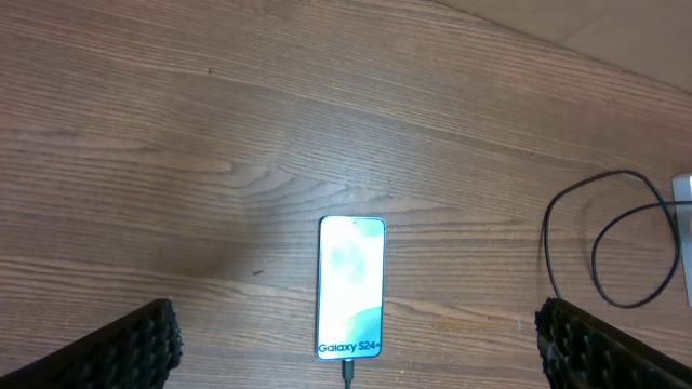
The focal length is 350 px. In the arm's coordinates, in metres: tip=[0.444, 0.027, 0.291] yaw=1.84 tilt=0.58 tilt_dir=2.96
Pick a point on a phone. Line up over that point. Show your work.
Phone: at (351, 236)
Spot straight below the gripper: (269, 242)
Offset right in the image ≈ 0.090 m
Offset up in the image ≈ 0.006 m
Image right, in the arm's axes = (cos(yaw), sin(yaw)) = (cos(1.84), sin(1.84)) = (-0.266, 0.964)
Image up, in the arm's axes = (-sin(yaw), cos(yaw)) = (-0.964, -0.266)
Move = offset right × image right + offset up × image up = 0.090 × (-0.266, 0.964) + 0.006 × (-0.964, -0.266) = (-0.030, 0.085) m
Goal = tip + move = (0.444, 0.027) + (-0.030, 0.085) = (0.414, 0.112) m
Distance to move = √((-0.030)² + 0.085²) = 0.090 m
Lined up before moving (within 0.02 m)? 0.090 ≥ 0.02, so no
